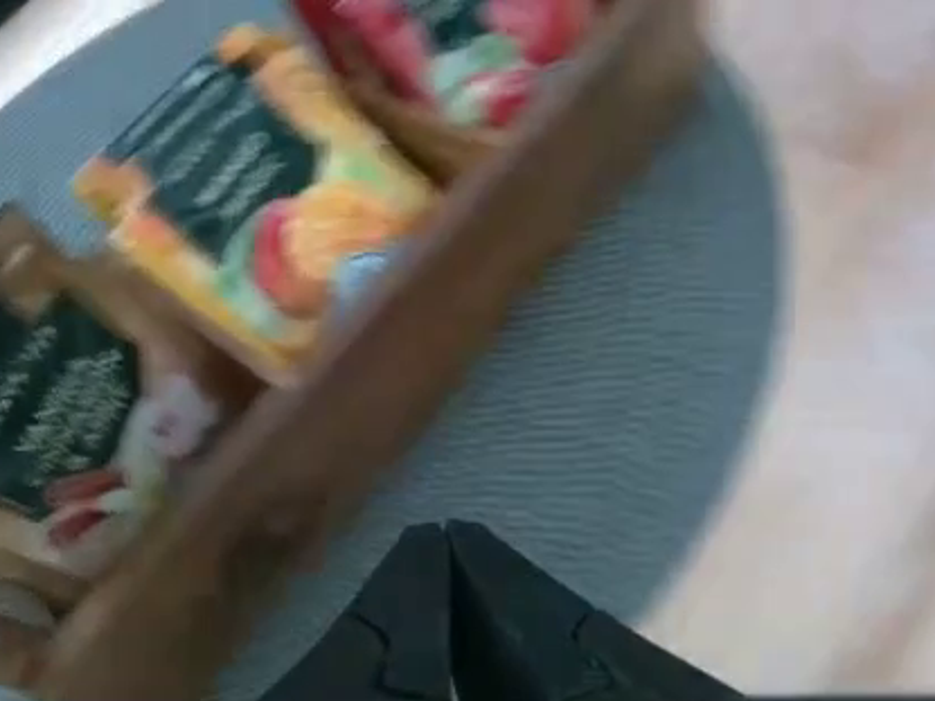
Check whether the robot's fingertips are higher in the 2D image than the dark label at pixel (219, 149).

no

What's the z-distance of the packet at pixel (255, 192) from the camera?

roughly 18.9 cm

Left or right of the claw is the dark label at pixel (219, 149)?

left

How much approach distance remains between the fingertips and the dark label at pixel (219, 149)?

roughly 10.5 cm

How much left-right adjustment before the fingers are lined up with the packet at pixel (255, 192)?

left: 4.0 cm

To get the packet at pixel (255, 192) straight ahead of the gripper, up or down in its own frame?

up

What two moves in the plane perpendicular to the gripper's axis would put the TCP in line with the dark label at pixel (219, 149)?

left: 5.0 cm and up: 5.5 cm

